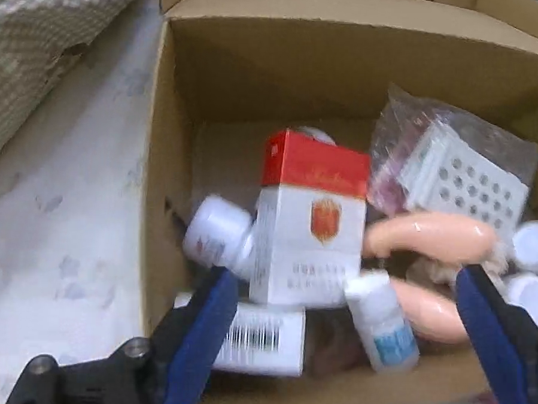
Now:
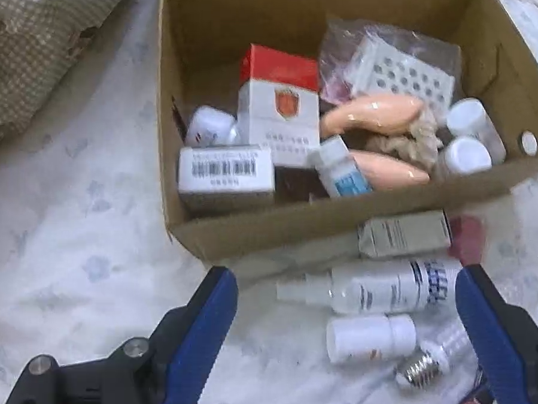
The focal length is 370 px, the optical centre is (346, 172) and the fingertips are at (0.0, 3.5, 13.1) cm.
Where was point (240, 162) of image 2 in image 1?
[259, 331]
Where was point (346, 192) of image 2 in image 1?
[387, 353]
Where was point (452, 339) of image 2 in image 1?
out of view
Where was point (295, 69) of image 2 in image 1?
[340, 168]
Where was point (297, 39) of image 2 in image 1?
[345, 111]
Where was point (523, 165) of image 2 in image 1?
out of view
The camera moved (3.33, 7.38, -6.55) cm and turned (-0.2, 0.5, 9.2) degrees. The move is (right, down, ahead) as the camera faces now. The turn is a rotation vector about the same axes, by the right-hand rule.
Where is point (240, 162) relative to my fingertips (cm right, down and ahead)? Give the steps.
In image 1: (259, 331)
Lens distortion: significant, but it mostly cancels in the depth
Without the rotation = (259, 331) rotated by (0.2, -0.5, -9.2) degrees = (282, 342)
Parallax in y = 342 - 162 = 180 px
Pixels from centre = 342 - 172 = 170 px
Depth = (focal length · move down - pixels from centre · move ahead) / parallax = (370 · 7.38 - 170 · (-6.55)) / 180 = (2730.6 - (-1113.5)) / 180 = 3844.1 / 180 = 21.4 cm
Right of the camera ≈ -6.3 cm
Down from the camera ≈ -0.6 cm
From the fingertips = (right, down, depth) - fingertips = (-6.3, -0.6, 21.4) - (0.0, 3.5, 13.1) = (-6.3, -4.1, 8.3) cm
If I closed now, would that point be between the fingertips? no
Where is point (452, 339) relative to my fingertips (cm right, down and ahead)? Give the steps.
In image 1: out of view, so can't triangulate
Depth ≈ 23.3 cm
Right of the camera ≈ 7.4 cm
Down from the camera ≈ 11.7 cm
From the fingertips = (right, down, depth) - fingertips = (7.4, 11.7, 23.3) - (0.0, 3.5, 13.1) = (7.4, 8.2, 10.2) cm
If I closed now, would that point be between the fingertips? no
